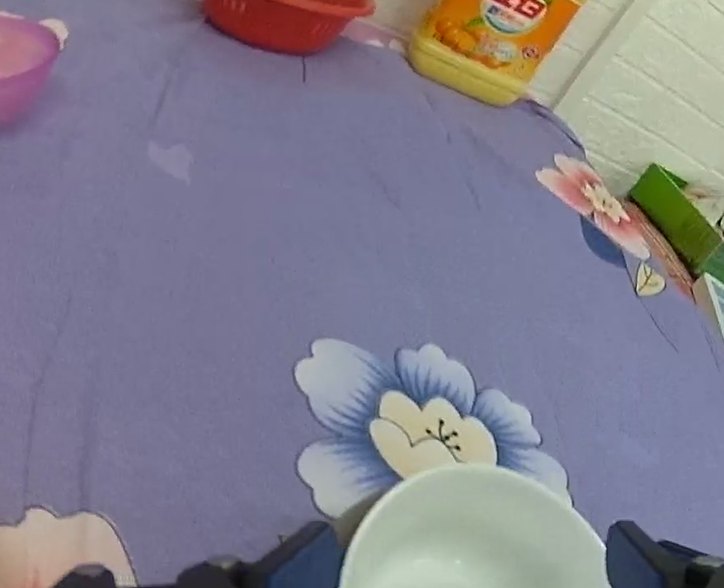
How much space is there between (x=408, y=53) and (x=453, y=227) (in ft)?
1.073

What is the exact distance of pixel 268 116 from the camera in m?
0.450

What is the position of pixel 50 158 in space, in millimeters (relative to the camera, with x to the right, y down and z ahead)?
(-184, -82, 320)

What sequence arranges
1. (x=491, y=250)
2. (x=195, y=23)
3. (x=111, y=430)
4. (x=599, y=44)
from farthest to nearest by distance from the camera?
1. (x=599, y=44)
2. (x=195, y=23)
3. (x=491, y=250)
4. (x=111, y=430)

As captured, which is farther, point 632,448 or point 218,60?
point 218,60

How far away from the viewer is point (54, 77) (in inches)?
14.93

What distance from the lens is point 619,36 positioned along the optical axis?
75.1cm

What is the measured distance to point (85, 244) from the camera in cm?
28.5

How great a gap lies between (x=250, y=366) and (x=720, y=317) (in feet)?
2.127

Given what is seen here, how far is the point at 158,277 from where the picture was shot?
0.950 feet

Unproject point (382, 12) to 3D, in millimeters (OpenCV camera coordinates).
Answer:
(9, -347, 706)

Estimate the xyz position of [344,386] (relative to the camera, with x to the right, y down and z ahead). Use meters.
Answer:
(-0.009, 0.043, 0.286)

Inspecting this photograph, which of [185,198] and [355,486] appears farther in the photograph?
[185,198]

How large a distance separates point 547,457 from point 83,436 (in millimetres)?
225

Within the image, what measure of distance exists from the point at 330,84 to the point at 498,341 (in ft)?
0.998

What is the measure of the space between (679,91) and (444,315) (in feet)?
2.373

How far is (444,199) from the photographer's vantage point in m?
0.461

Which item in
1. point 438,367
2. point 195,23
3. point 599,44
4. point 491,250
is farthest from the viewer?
point 599,44

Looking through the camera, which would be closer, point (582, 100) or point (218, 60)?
point (218, 60)

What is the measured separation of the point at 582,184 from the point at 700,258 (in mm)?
322

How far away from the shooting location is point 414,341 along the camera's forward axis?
1.082ft

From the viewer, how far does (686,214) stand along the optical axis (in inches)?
33.29

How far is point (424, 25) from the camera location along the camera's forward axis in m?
0.643
